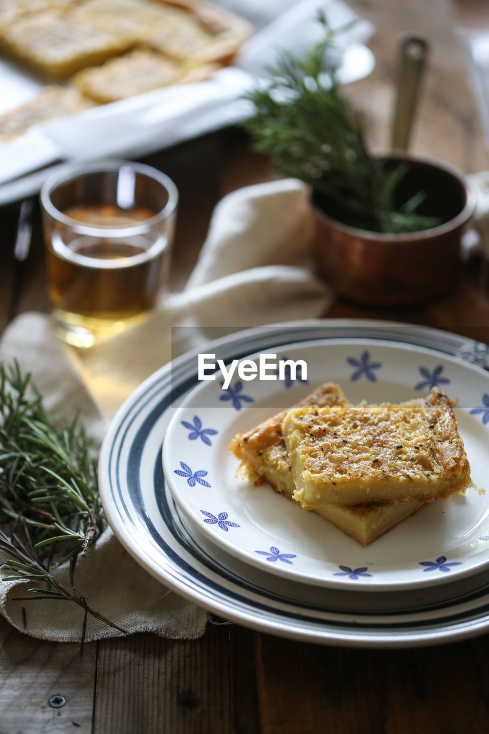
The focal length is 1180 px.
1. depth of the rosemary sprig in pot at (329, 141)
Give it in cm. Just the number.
67.7
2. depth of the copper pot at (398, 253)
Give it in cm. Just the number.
64.6
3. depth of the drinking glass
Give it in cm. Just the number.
66.2
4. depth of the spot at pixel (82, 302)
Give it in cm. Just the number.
66.0
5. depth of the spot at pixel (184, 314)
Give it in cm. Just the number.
66.2
